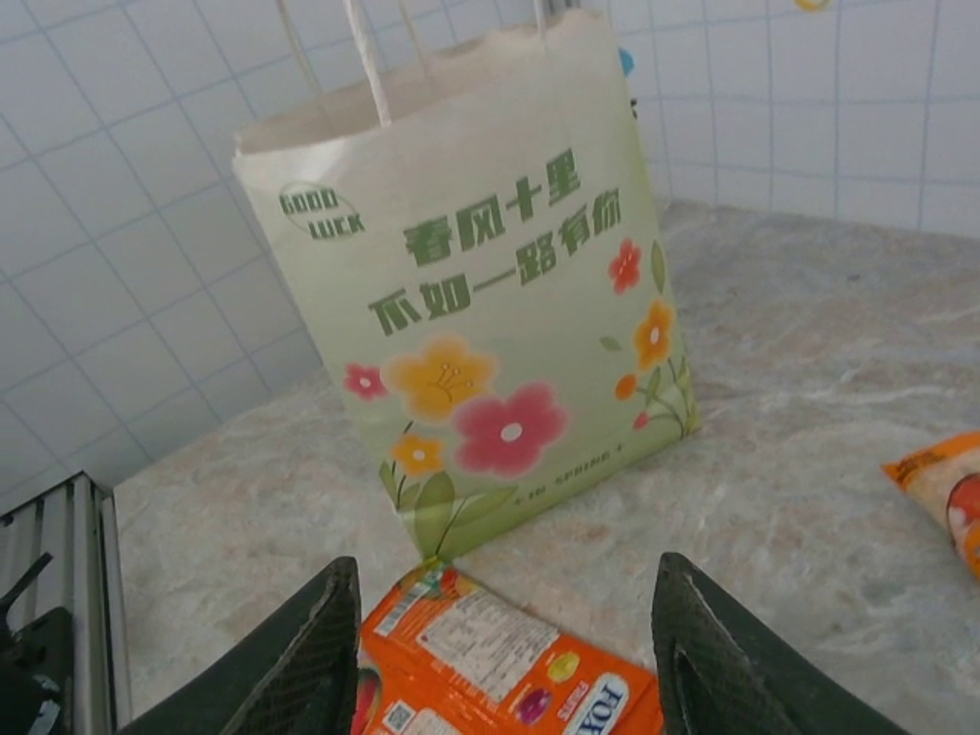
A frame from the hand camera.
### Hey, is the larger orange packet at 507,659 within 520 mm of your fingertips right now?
Yes

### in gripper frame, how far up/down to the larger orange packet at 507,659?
Down 182 mm

